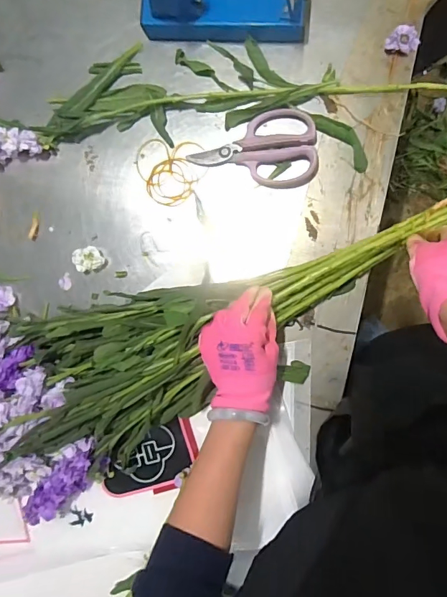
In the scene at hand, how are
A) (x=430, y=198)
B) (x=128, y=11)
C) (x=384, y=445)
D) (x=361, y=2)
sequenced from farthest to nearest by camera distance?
1. (x=430, y=198)
2. (x=128, y=11)
3. (x=361, y=2)
4. (x=384, y=445)

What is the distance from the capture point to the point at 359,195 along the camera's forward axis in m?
0.50

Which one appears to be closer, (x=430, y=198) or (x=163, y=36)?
(x=163, y=36)

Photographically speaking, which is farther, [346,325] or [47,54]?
[47,54]

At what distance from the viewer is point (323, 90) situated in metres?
0.50

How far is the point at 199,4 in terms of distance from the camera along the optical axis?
50.6 cm

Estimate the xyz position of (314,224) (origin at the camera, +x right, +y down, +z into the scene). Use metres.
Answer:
(0.114, -0.091, 0.514)

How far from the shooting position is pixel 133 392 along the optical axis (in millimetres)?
490

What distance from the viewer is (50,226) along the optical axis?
57.5cm

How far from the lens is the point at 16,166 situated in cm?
57.3

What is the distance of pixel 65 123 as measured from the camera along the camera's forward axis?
556 millimetres

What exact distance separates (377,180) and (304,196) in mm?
91

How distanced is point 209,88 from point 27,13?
27.0 centimetres

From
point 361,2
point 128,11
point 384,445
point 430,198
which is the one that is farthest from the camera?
point 430,198

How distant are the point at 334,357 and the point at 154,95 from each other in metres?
0.40

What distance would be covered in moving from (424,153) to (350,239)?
0.84 metres

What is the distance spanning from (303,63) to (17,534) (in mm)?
703

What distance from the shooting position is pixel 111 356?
50.0cm

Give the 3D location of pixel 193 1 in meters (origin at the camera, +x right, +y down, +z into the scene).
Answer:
(-0.034, -0.354, 0.504)

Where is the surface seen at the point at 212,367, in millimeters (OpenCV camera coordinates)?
(-11, 75, 466)

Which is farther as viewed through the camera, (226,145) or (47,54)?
(47,54)

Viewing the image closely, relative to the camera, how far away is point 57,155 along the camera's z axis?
0.56m

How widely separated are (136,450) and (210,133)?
41.0 cm
